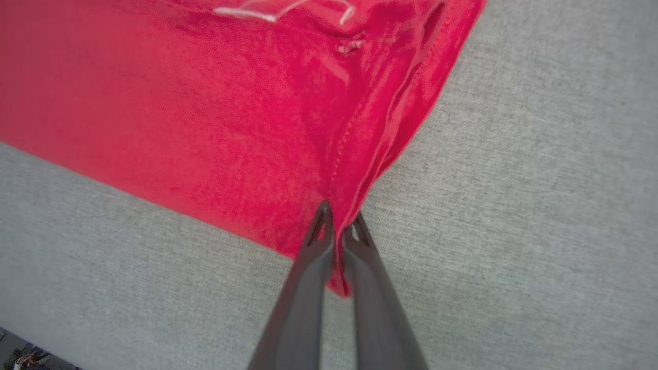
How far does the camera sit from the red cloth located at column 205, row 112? 110 millimeters or so.
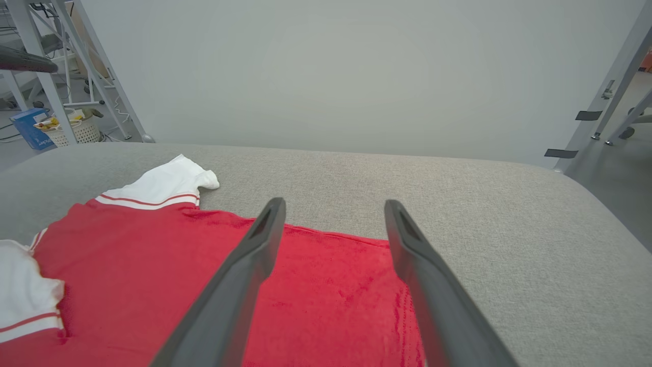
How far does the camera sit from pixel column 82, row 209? 336 millimeters or so.
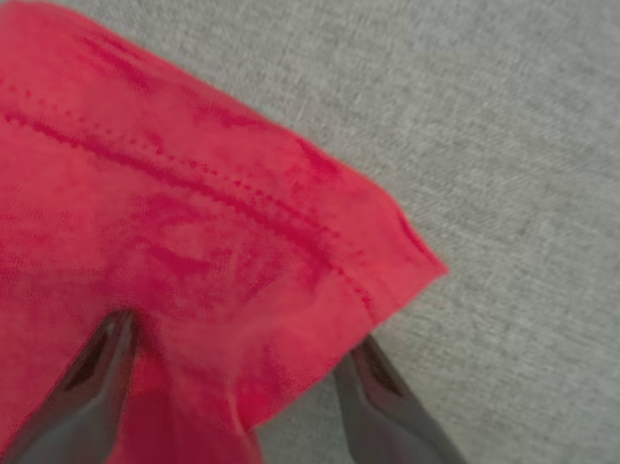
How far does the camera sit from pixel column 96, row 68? 86 millimeters or so.
